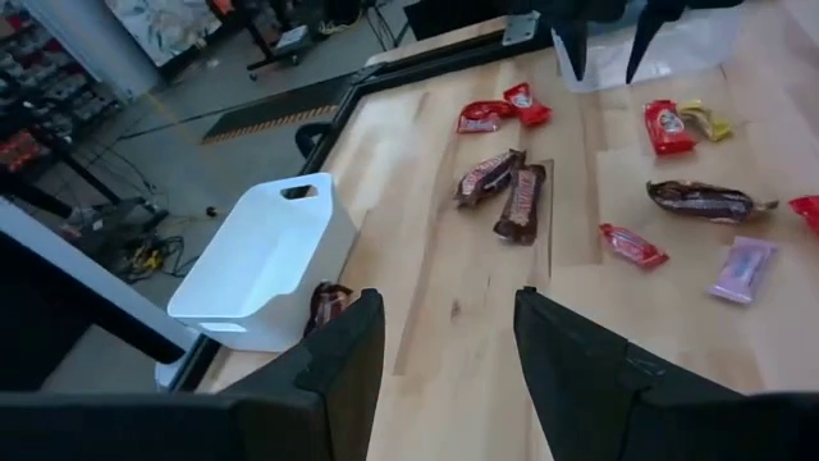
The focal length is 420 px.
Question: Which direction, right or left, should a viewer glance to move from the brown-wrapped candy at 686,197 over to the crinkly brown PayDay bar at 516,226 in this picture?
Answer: left

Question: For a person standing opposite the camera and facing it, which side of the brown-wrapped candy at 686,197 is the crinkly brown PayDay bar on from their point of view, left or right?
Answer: right

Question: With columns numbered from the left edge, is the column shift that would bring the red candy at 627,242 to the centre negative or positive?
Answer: negative

